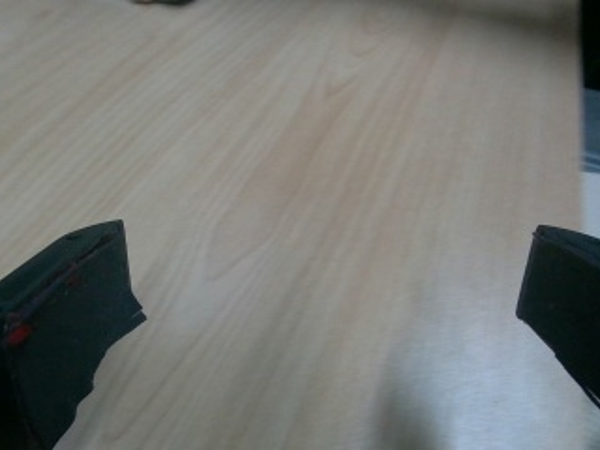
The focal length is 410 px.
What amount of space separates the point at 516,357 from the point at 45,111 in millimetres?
246

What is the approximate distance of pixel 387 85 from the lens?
23.4cm

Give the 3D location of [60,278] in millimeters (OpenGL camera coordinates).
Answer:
(-40, -9, -67)

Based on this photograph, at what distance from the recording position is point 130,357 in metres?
0.13

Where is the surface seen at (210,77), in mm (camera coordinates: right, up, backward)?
(-52, 86, -236)

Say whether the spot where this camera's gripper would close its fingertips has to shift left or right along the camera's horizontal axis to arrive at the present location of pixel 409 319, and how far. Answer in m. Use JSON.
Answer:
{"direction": "right", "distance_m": 0.032}

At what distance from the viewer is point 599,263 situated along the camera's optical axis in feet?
0.24

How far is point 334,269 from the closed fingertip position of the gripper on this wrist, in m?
0.04

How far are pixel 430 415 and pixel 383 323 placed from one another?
0.03 meters

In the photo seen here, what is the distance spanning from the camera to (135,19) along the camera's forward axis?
0.922 feet

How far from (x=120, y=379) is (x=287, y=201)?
93 mm

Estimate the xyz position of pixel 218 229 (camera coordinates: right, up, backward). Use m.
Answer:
(-0.034, -0.002, -0.166)

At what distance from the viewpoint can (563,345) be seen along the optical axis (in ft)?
0.26

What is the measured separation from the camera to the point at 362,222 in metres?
0.17

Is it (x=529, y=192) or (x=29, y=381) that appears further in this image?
(x=529, y=192)

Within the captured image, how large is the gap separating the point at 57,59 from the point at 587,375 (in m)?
0.30

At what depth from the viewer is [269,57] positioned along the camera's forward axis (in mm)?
252

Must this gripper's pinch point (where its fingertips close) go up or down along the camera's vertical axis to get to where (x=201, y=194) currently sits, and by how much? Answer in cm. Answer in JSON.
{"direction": "up", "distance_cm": 2.1}

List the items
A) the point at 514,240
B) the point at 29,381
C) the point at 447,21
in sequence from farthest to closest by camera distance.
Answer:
the point at 447,21 > the point at 514,240 > the point at 29,381

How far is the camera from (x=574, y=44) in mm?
270

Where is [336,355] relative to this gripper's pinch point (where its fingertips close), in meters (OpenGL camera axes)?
(0.006, -0.035, -0.020)

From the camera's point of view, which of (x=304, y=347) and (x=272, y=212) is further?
(x=272, y=212)

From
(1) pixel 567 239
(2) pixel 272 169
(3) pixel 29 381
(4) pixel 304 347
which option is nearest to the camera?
(3) pixel 29 381

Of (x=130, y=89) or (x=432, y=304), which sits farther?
(x=130, y=89)

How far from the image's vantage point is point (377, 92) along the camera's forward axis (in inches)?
9.05

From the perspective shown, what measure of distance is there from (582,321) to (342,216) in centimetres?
10.4

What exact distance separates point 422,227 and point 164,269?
105 millimetres
